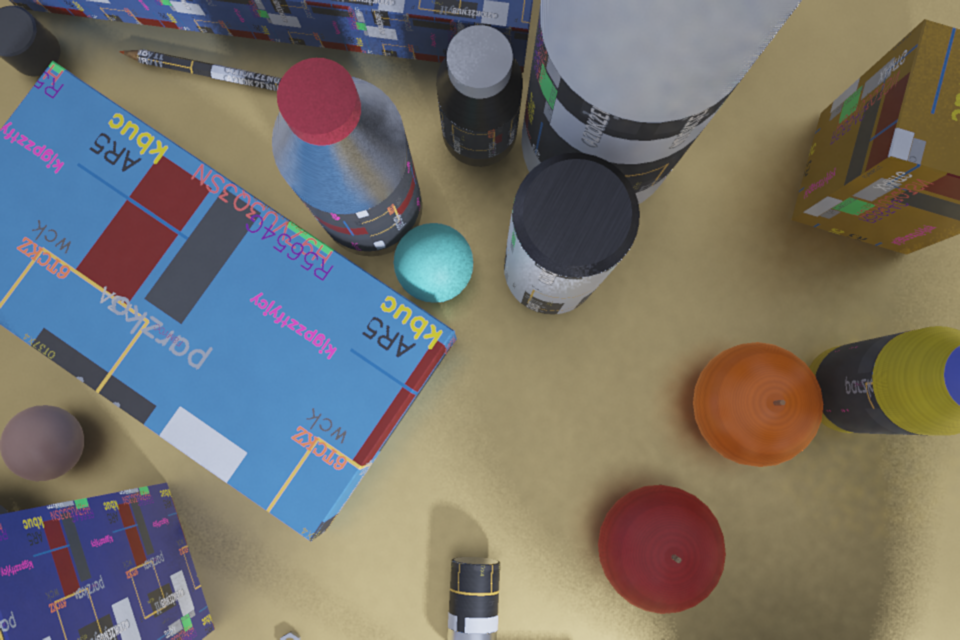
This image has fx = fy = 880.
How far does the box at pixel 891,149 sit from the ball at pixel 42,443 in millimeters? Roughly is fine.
427 millimetres
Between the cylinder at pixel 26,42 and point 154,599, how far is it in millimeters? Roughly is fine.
305 millimetres
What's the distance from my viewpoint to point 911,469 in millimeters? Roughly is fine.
482 millimetres
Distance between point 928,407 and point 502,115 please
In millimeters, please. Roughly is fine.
233 millimetres
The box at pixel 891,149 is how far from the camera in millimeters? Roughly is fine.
379 millimetres
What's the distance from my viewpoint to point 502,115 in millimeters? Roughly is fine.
429 millimetres
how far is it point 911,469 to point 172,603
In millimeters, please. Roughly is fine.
395 millimetres
